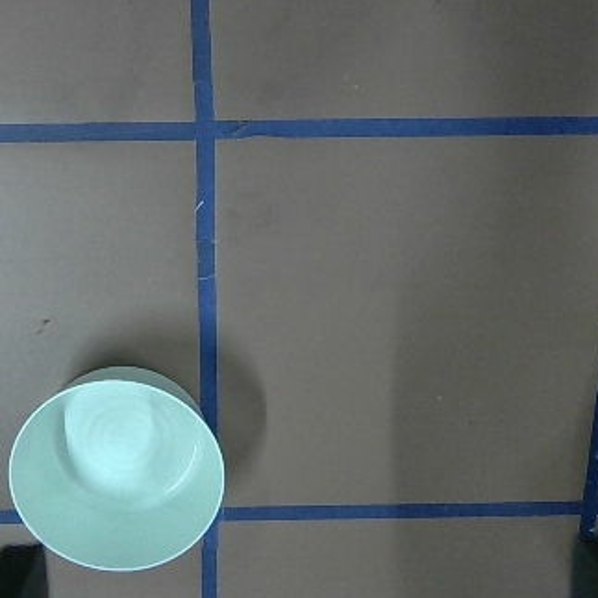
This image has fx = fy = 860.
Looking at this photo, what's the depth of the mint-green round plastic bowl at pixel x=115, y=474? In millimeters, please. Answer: 522 mm.
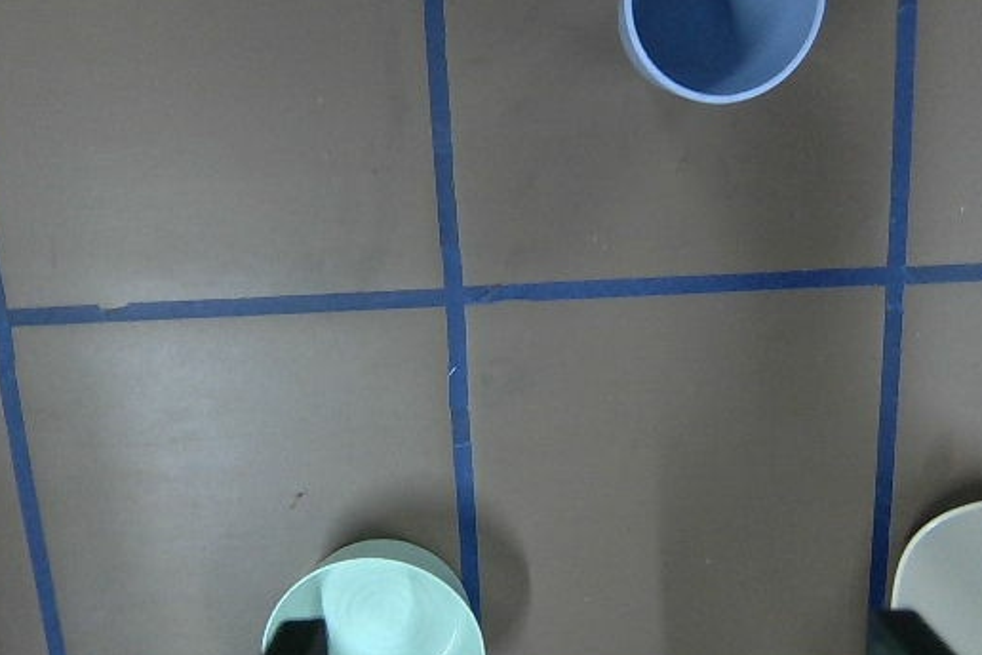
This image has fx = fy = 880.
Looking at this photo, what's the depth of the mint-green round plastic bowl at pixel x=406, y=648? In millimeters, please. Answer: 517 mm.
